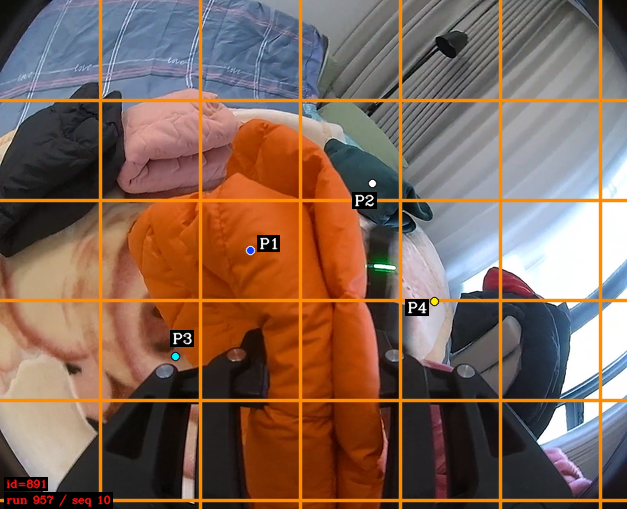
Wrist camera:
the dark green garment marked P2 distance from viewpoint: 51.0 cm
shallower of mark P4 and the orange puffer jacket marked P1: The orange puffer jacket marked P1
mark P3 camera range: 19.0 cm
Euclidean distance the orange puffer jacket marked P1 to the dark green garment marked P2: 47.6 cm
